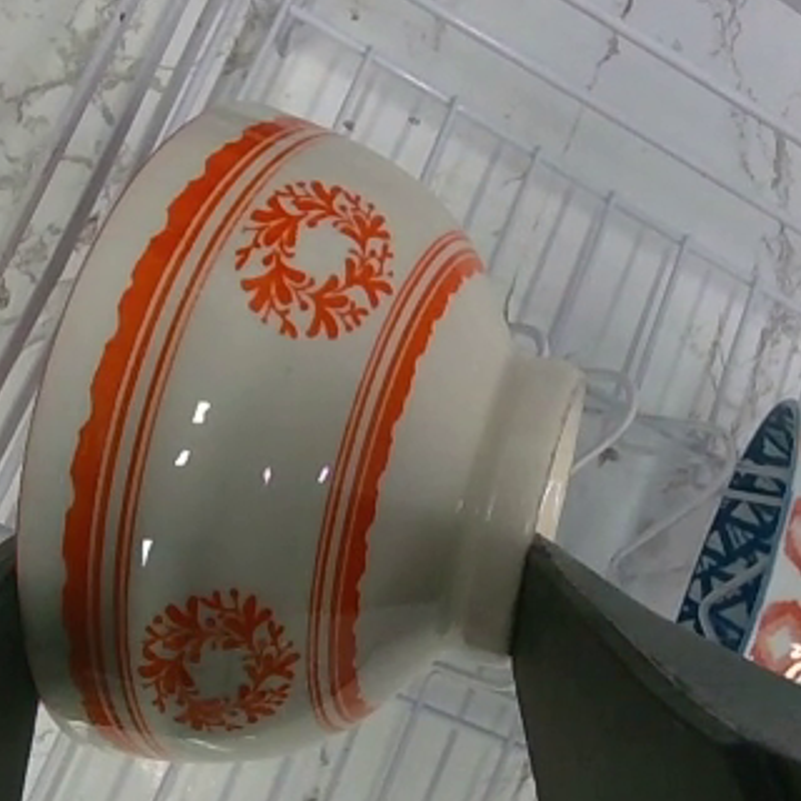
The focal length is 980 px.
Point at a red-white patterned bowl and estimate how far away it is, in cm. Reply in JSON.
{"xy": [299, 459], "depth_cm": 12.2}
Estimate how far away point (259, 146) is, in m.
0.132
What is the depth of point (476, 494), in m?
0.135
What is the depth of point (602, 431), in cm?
32.9
